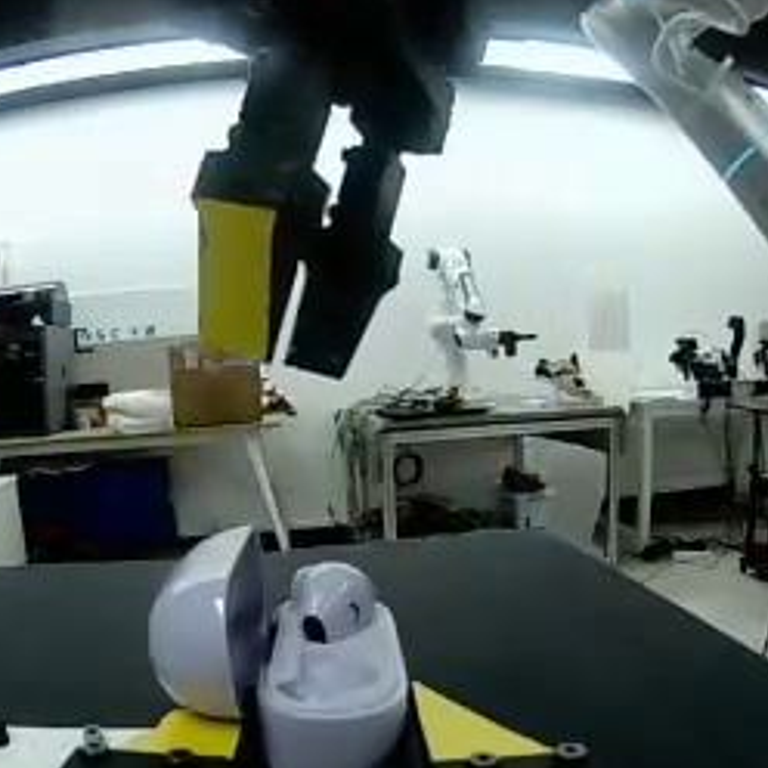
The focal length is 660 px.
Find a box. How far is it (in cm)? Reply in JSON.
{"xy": [218, 391], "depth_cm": 243.0}
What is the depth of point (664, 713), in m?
0.328
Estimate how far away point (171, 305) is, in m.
3.014
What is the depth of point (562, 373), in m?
2.507
